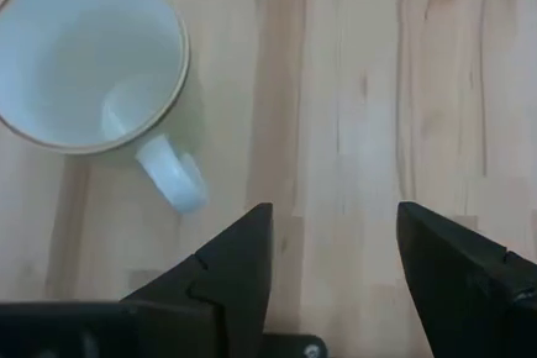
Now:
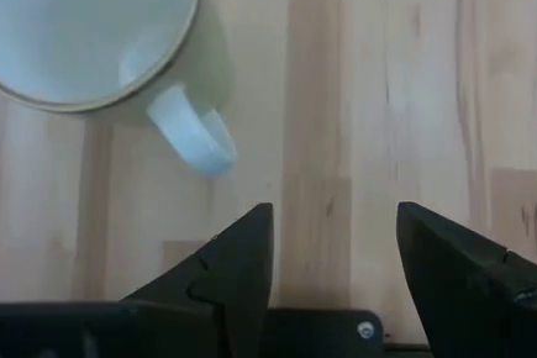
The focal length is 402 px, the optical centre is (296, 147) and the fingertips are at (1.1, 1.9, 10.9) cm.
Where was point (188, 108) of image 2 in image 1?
[170, 151]
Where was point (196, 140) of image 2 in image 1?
[176, 180]
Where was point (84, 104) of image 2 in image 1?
[89, 148]
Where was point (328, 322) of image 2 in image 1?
[278, 345]
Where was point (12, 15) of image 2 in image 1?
[25, 67]
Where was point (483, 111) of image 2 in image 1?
[416, 165]
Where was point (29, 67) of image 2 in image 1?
[33, 113]
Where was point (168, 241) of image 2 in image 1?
[135, 269]
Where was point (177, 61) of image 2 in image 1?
[166, 116]
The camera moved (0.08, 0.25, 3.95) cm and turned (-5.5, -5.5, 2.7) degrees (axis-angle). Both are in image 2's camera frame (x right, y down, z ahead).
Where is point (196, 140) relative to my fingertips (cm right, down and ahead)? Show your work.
Match in image 1: (176, 180)
Lens distortion: small
With the camera's turn undone = (176, 180) rotated by (5.5, 5.5, -2.7) degrees = (218, 146)
Disparity in x = 218 − 196 = 22 px
Pixels from centre = 218 − 296 = -78 px
Depth = (focal length × move right − pixels from centre × move ahead) / disparity = (402 × 0.08 − (-78) × 3.95) / 22 = (32.16 − (-308.1)) / 22 = 340.26 / 22 = 15.5 cm
Right of the camera = (x − centre x) × depth / focal length = (196 − 296) × 15.5 / 402 = -3.9 cm
Down from the camera = (y − centre y) × depth / focal length = (140 − 147) × 15.5 / 402 = -0.3 cm
Offset = (right, down, depth) − fingertips = (-3.9, -0.3, 15.5) − (1.1, 1.9, 10.9) = (-5.0, -2.2, 4.6) cm
If I closed now, would that point be between the fingertips? no
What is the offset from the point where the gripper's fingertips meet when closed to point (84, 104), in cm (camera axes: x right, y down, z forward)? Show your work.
Match in image 1: (89, 148)
Lens distortion: small
With the camera's turn undone = (89, 148) rotated by (5.5, 5.5, -2.7) degrees = (134, 119)
Disparity in x = 134 − 84 = 50 px
Pixels from centre = 134 − 296 = -162 px
Depth = (focal length × move right − pixels from centre × move ahead) / disparity = (402 × 0.08 − (-162) × 3.95) / 50 = (32.16 − (-639.9)) / 50 = 672.06 / 50 = 13.4 cm
Right of the camera = (x − centre x) × depth / focal length = (84 − 296) × 13.4 / 402 = -7.1 cm
Down from the camera = (y − centre y) × depth / focal length = (104 − 147) × 13.4 / 402 = -1.4 cm
Offset = (right, down, depth) − fingertips = (-7.1, -1.4, 13.4) − (1.1, 1.9, 10.9) = (-8.2, -3.3, 2.5) cm
If I closed now, would that point be between the fingertips? no
